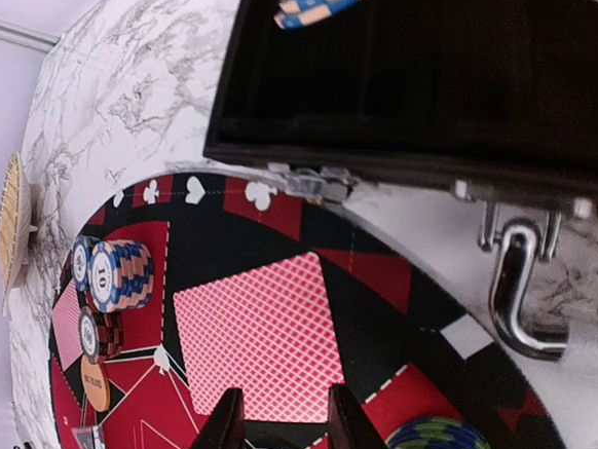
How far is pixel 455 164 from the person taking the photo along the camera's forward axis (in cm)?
7.2

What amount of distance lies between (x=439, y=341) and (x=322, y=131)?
0.071 metres

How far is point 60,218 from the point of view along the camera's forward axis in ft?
0.973

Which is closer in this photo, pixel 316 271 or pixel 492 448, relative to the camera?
pixel 492 448

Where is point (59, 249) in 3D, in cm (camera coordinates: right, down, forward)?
(-23.6, 2.5, 29.4)

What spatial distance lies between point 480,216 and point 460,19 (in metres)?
0.058

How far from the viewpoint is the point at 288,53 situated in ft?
0.376

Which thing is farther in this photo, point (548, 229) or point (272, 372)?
point (272, 372)

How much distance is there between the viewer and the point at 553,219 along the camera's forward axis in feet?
0.209

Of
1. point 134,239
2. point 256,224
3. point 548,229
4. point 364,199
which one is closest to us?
point 548,229

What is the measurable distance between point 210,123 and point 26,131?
578 millimetres

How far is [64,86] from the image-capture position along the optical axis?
0.347m

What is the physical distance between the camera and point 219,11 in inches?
7.00

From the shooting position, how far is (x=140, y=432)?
188 mm

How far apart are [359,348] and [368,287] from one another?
0.84 inches

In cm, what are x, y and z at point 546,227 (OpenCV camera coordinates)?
(5.4, 0.1, 6.5)

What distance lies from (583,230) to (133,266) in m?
0.194

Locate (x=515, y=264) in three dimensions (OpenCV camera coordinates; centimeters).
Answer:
(5.1, 0.9, 7.2)

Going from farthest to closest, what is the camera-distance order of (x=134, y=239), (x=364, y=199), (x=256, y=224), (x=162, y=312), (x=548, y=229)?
(x=134, y=239)
(x=162, y=312)
(x=256, y=224)
(x=364, y=199)
(x=548, y=229)

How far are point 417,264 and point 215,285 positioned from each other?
0.295 feet

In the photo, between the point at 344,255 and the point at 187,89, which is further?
the point at 187,89

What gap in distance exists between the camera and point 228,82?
0.386 ft

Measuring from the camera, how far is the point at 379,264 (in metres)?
0.112
